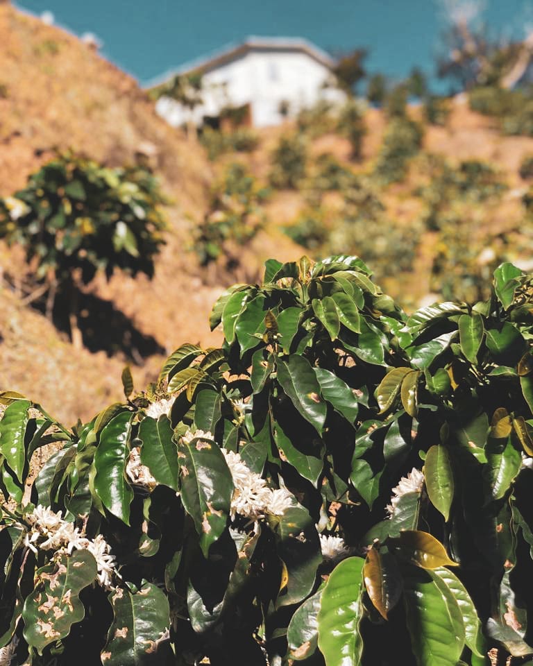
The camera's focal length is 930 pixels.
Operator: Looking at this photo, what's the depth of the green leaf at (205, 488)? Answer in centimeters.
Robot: around 111.4 centimeters
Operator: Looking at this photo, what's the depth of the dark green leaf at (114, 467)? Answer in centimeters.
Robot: around 115.6 centimeters
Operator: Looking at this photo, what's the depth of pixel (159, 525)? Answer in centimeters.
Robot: around 118.2 centimeters
